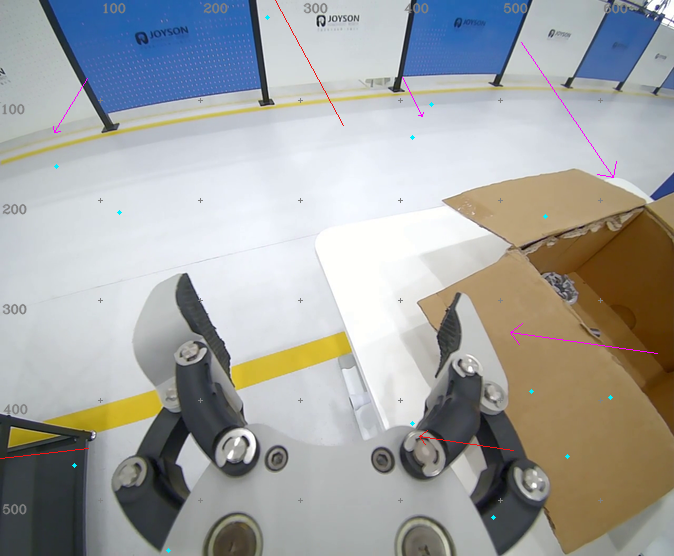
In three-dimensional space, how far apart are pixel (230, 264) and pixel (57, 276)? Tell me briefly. Straight line: 88.9 cm.
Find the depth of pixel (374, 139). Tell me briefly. Maybe 203.5 cm.
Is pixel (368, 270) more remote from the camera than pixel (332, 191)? No
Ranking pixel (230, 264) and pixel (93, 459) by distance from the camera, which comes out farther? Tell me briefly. That would be pixel (230, 264).
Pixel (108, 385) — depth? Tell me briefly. Approximately 92.5 cm.
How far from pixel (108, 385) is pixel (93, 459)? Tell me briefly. I'd say 25.4 cm.
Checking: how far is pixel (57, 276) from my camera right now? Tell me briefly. Close to 119.1 cm.
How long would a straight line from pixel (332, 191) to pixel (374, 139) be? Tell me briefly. Straight line: 77.6 cm.
